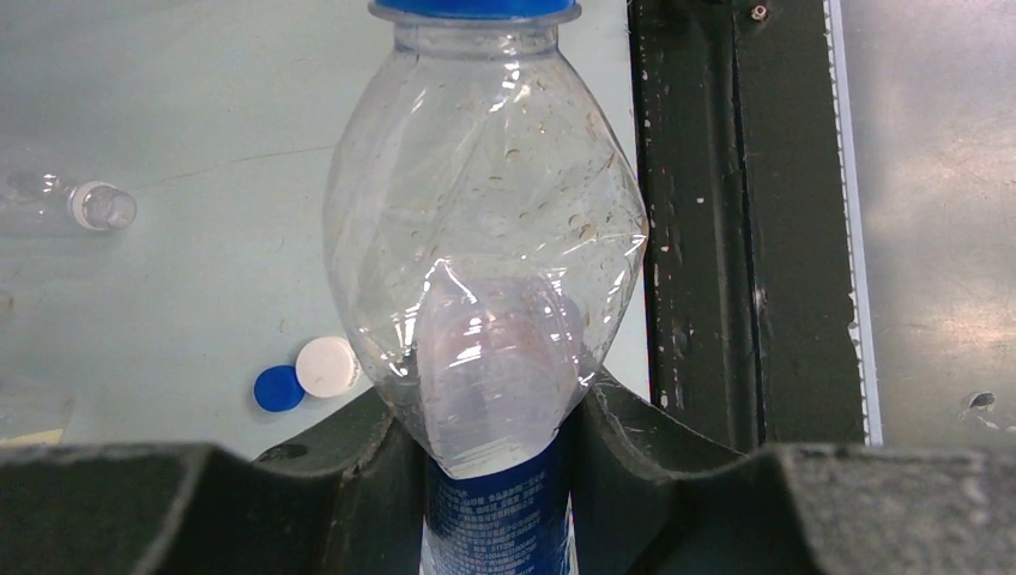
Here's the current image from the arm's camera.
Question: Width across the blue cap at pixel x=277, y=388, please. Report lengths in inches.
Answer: 1 in

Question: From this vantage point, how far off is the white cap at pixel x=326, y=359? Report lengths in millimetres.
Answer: 333 mm

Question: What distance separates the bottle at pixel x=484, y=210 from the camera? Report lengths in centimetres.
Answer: 8 cm

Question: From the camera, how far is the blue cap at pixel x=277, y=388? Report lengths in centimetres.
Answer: 33 cm

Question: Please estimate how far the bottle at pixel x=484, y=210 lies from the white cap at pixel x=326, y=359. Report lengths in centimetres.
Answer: 28 cm

